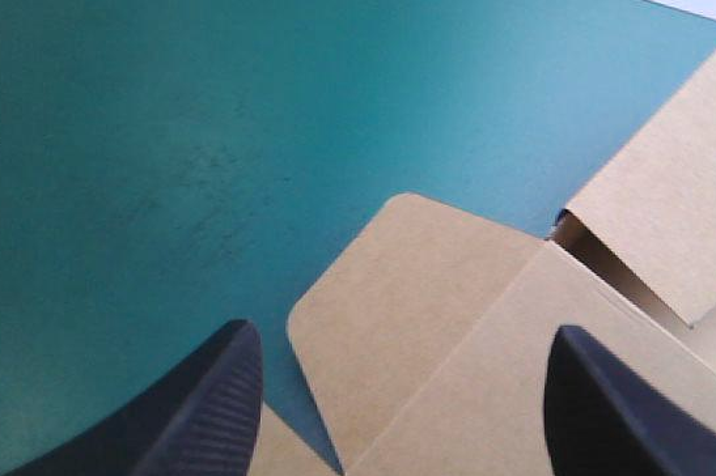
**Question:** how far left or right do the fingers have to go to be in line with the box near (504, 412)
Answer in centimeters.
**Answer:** 5.7 centimeters right

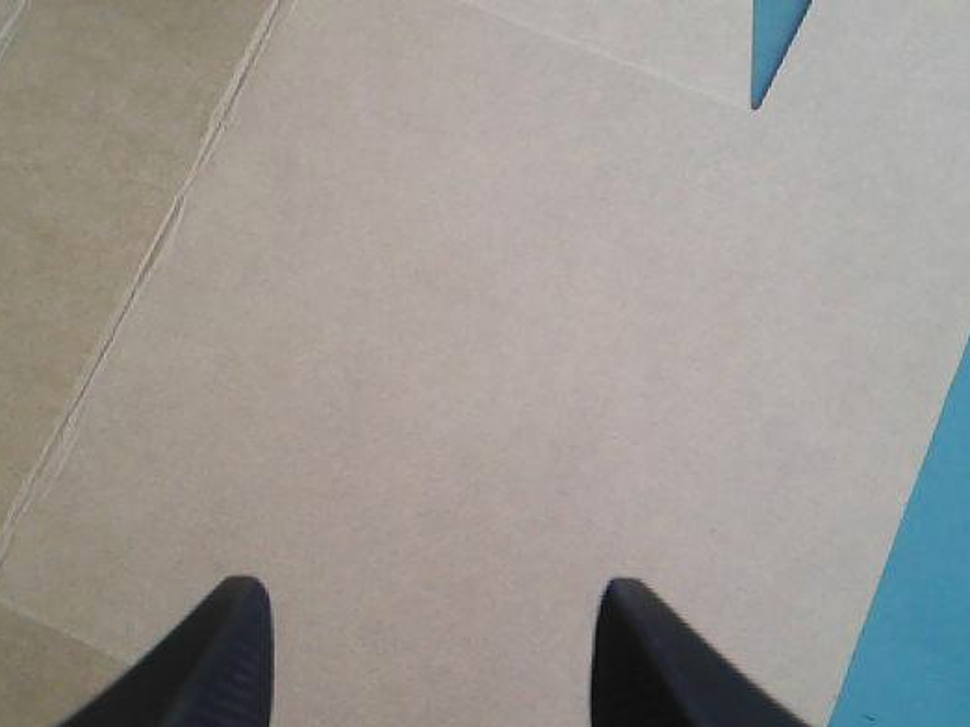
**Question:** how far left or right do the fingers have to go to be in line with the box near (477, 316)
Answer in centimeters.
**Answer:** 2.0 centimeters right

